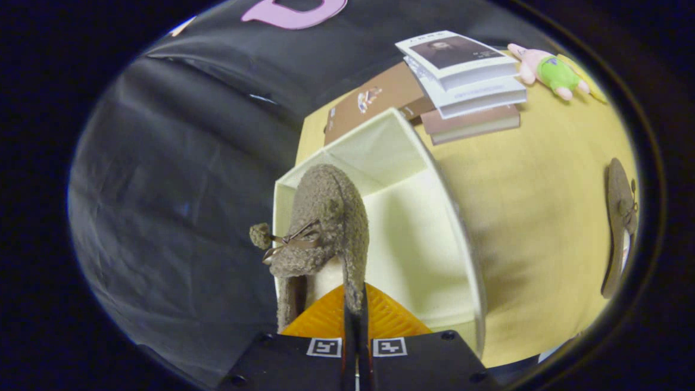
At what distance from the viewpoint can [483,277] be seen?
19.9 cm

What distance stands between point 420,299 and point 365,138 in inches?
10.40

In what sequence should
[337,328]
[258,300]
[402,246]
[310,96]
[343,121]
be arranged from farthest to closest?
[310,96] → [258,300] → [343,121] → [402,246] → [337,328]

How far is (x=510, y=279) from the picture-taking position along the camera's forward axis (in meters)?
0.170

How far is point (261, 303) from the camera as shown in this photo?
1.781 feet

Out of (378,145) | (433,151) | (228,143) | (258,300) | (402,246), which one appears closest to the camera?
(378,145)

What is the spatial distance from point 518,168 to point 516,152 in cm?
3.4

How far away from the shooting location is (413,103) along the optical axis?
0.290 metres

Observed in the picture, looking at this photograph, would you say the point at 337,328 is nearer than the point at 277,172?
Yes

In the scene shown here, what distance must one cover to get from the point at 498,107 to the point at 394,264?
13.65 inches

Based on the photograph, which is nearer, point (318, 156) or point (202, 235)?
point (318, 156)

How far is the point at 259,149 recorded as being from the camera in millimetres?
736

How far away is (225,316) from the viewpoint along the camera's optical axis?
1.382 feet

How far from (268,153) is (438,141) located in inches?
26.53

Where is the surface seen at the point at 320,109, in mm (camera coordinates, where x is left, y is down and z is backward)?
(114, -400, -719)

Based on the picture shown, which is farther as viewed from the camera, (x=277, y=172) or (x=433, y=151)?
(x=277, y=172)

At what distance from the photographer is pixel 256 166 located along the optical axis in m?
0.714

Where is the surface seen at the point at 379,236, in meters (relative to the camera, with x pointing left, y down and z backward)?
(-0.054, 0.079, -0.319)

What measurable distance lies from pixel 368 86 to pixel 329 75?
0.390 m

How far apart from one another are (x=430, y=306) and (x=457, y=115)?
346 mm

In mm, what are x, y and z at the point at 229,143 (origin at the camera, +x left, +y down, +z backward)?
(458, -242, -636)

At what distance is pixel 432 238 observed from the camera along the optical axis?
259 mm

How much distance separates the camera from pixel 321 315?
0.093 metres
